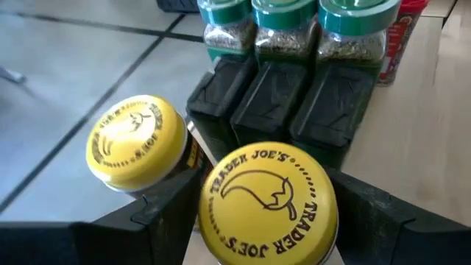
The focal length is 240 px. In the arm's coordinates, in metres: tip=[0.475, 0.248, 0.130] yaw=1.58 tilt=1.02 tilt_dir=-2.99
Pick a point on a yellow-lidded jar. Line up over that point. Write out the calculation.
Yellow-lidded jar: pixel (268, 204)
Going straight down, the gripper lands at: (259, 176)
Gap right in the image ≈ 0.007 m
Gap up in the image ≈ -0.023 m
Image right, in the arm's axes = (cos(yaw), sin(yaw)) = (cos(1.58), sin(1.58)) = (-0.009, 1.000)
Image up, in the arm's axes = (-sin(yaw), cos(yaw)) = (-1.000, -0.009)
Move = gap right * image right + gap up * image up = 0.007 * (-0.009, 1.000) + (-0.023) * (-1.000, -0.009) = (0.023, 0.007) m
Target = tip + move = (0.475, 0.248) + (0.023, 0.007) = (0.498, 0.255) m
Length of the move = sqrt(0.023^2 + 0.007^2) = 0.024 m
Already lined up (within 0.02 m)? 0.024 >= 0.02, so no
